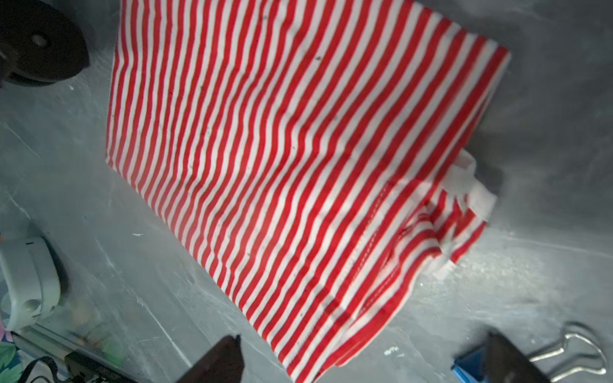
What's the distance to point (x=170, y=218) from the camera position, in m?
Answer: 0.257 m
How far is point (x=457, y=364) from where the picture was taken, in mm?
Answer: 152 mm
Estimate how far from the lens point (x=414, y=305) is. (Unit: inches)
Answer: 6.5 in
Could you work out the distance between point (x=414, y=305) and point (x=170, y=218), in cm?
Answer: 20.0 cm
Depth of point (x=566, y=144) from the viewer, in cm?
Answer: 10.6 cm
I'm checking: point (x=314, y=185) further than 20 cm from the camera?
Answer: no
